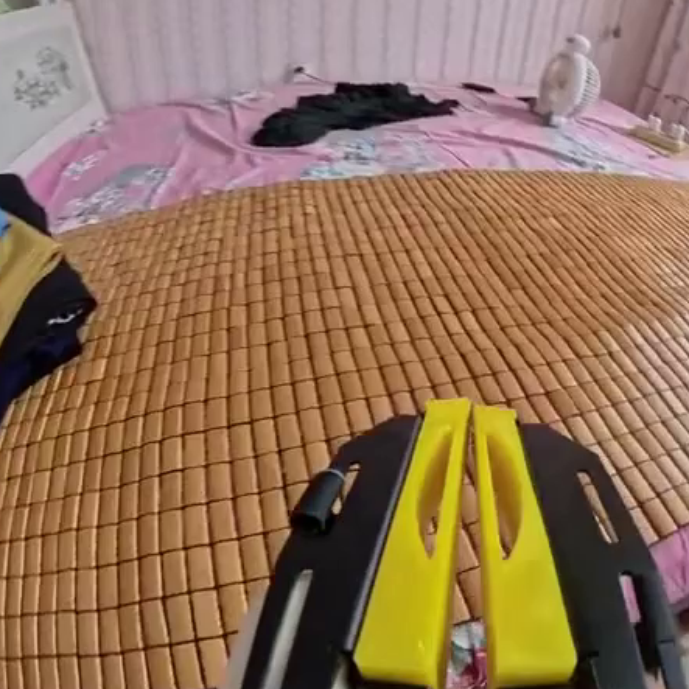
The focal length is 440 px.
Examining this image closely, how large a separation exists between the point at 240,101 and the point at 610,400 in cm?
171.3

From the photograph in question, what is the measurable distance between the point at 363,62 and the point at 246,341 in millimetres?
1716

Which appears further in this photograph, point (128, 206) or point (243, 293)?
point (128, 206)

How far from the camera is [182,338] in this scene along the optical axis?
0.608m

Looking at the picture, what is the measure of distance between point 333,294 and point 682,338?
21.19 inches

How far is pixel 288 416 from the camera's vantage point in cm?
48.8

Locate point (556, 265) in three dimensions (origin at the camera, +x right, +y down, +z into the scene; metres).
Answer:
(0.354, -0.145, 0.688)

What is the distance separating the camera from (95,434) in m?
0.500

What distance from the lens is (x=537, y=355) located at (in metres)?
0.532

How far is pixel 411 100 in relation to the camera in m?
1.388

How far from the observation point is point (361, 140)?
118.2cm

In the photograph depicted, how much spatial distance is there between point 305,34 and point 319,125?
82.3 centimetres

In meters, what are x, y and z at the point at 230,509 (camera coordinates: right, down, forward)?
(-0.118, 0.155, 0.414)

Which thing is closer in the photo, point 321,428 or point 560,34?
point 321,428

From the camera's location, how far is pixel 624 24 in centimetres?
161.4

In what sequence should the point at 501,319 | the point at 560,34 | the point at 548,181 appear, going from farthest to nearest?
1. the point at 560,34
2. the point at 548,181
3. the point at 501,319

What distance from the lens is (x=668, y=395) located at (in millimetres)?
455

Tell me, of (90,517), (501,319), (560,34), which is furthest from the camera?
(560,34)

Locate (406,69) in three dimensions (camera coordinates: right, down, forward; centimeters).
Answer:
(20.2, -125.0, 179.6)

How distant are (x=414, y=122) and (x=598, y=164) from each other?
582 mm

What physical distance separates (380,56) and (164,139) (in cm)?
100.0

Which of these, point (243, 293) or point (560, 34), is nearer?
point (243, 293)

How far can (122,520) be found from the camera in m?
0.416
